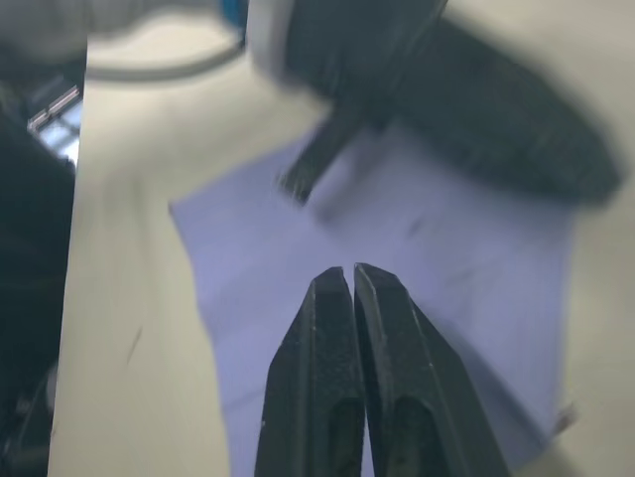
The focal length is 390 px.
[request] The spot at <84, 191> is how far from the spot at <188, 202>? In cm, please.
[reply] approx 9.7 cm
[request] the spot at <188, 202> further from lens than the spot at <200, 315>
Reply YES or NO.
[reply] YES.
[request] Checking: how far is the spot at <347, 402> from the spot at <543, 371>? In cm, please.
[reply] Around 7.0 cm, point to point.
